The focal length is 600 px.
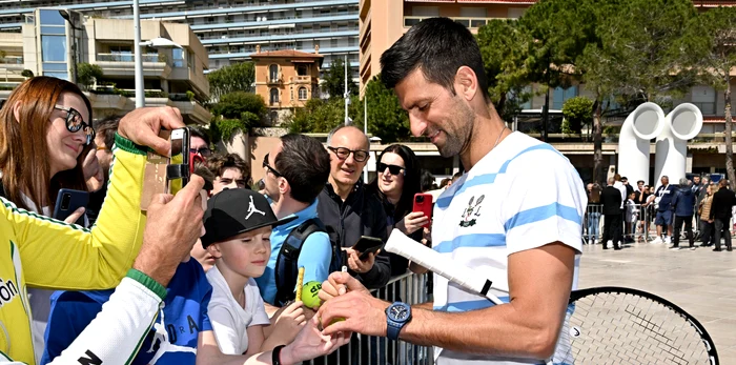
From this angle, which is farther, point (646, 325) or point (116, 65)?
point (116, 65)

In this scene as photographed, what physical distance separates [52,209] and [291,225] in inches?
45.3

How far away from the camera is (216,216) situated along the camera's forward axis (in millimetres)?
2650

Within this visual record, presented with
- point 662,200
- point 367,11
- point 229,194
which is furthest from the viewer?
point 367,11

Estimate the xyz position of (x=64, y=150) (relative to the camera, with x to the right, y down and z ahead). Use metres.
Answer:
(-1.24, -0.13, 2.45)

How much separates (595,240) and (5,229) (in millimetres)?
17125

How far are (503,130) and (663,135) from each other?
2445 cm

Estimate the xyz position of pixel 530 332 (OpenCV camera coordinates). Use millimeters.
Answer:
(491, 455, 1816)

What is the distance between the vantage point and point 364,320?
2.00 meters

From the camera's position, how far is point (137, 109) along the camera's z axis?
7.65ft

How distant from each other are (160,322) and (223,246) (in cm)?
57

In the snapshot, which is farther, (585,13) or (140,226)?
(585,13)

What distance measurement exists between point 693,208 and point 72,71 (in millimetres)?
32772

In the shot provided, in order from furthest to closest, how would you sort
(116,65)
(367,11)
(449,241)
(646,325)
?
(367,11) → (116,65) → (646,325) → (449,241)

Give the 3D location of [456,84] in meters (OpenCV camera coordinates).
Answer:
(0.32, -0.35, 2.17)

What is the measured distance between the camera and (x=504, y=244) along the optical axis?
1.96m

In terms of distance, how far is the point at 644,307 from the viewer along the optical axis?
106 inches

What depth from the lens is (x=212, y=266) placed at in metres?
2.70

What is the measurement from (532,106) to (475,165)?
1946 inches

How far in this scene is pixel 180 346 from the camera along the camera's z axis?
2168 mm

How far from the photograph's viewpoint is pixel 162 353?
2127 mm

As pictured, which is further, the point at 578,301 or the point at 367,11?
the point at 367,11

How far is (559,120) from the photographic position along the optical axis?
44.5 meters
